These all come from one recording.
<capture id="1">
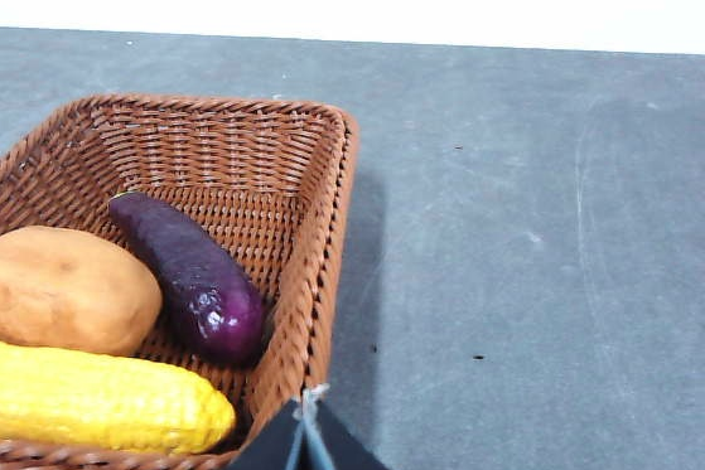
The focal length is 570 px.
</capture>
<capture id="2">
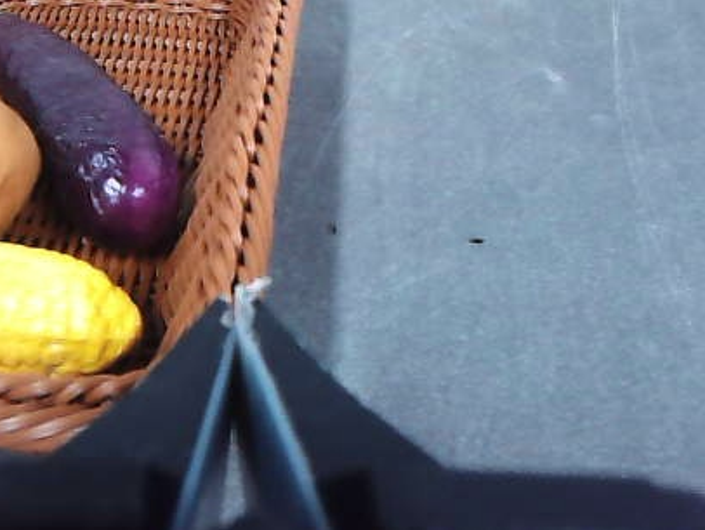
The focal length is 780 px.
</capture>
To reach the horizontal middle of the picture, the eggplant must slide right.
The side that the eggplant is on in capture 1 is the left.
